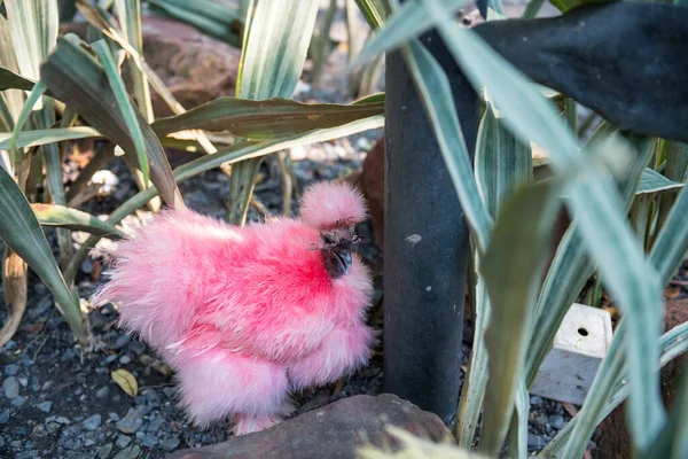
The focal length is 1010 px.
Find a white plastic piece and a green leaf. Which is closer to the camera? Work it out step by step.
White plastic piece: at (575, 355), depth ≈ 117.0 cm
Green leaf: at (493, 189), depth ≈ 97.1 cm
Compare the depths: 97.1 < 117.0
Closer: green leaf
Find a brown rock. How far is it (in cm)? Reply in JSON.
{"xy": [181, 62], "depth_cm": 159.3}
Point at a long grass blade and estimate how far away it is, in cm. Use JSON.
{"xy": [511, 300], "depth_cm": 72.3}
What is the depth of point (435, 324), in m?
1.057
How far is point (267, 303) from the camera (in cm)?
109.0
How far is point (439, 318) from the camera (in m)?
1.053
